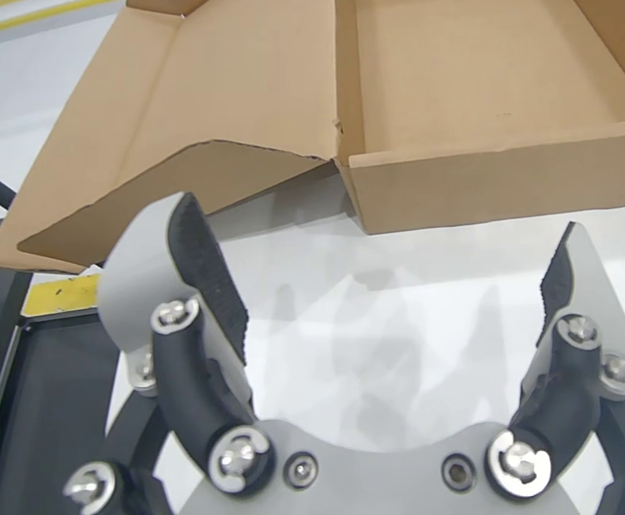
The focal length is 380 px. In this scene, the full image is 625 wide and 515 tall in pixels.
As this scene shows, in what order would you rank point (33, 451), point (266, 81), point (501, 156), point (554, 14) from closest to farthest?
point (501, 156)
point (266, 81)
point (554, 14)
point (33, 451)

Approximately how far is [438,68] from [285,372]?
248mm

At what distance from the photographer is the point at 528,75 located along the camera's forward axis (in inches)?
9.97

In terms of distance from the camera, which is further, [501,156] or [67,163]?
[67,163]

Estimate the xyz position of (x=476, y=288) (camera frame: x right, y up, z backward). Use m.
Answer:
(0.090, -0.018, -0.202)

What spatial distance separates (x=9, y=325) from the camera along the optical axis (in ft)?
1.444

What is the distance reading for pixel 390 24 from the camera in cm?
31.1

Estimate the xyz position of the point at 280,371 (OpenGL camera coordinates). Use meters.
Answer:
(-0.016, -0.060, -0.210)

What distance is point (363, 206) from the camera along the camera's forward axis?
0.661 feet

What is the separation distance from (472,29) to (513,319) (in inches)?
9.81

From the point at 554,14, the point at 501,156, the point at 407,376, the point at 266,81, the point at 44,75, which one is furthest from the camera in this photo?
the point at 44,75

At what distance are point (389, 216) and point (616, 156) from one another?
0.119 meters

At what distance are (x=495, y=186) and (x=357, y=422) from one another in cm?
13.7

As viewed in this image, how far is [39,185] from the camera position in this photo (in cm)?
30.2

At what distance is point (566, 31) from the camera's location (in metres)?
0.263

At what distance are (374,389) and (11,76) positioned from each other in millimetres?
1715

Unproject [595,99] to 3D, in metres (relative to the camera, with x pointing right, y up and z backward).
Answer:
(0.200, 0.110, -0.230)

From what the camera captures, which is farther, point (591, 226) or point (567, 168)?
point (591, 226)

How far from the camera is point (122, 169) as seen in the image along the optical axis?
32.7 centimetres

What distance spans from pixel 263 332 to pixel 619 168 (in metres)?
0.209

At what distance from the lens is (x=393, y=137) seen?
0.258 meters

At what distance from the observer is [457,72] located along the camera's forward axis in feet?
0.886

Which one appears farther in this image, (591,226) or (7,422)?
(7,422)
